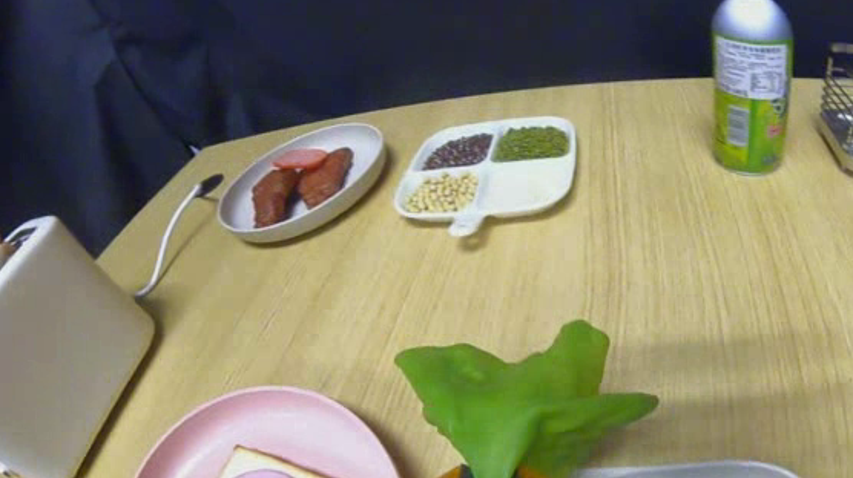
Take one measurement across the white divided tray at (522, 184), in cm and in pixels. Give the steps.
Physical size ≈ 17.5 cm
Opposite edges: (393, 197), (577, 151)
Apparent size = √((577 - 393)² + (197 - 151)²) = 190 px
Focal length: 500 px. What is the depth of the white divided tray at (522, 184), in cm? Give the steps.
Distance = focal length × physical size / apparent size = 500 × 17.5 / 190 = 46.1 cm
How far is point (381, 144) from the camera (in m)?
0.510
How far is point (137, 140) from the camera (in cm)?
88.7
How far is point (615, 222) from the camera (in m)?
0.376
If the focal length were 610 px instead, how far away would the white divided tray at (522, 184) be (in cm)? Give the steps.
Distance = focal length × physical size / apparent size = 610 × 17.5 / 190 = 56.2 cm
